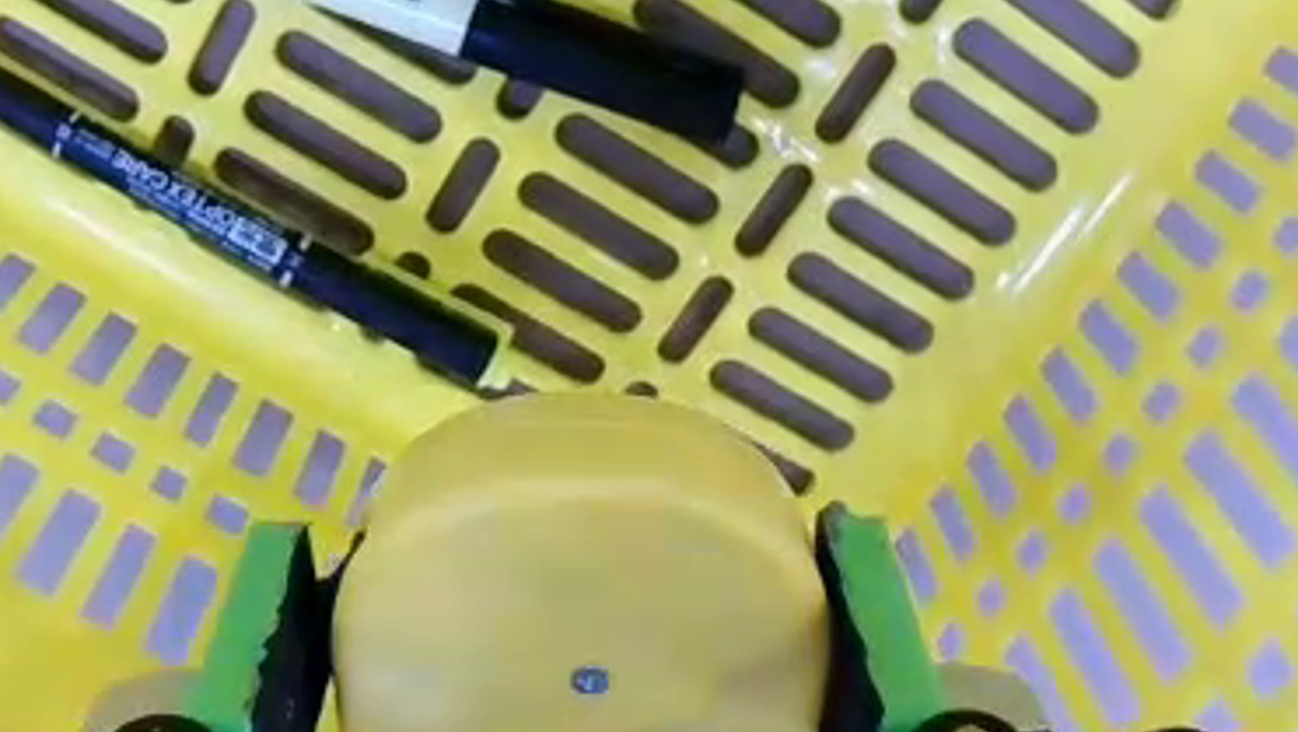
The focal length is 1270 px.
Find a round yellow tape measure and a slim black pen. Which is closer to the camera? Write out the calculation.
Round yellow tape measure: at (572, 618), depth ≈ 12.1 cm
Slim black pen: at (204, 204), depth ≈ 23.8 cm
Comparison: 12.1 < 23.8
Answer: round yellow tape measure
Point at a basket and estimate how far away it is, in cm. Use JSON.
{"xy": [1250, 131], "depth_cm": 20.9}
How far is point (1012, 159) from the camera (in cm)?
23.8
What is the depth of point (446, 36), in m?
0.22
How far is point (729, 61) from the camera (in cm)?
23.2
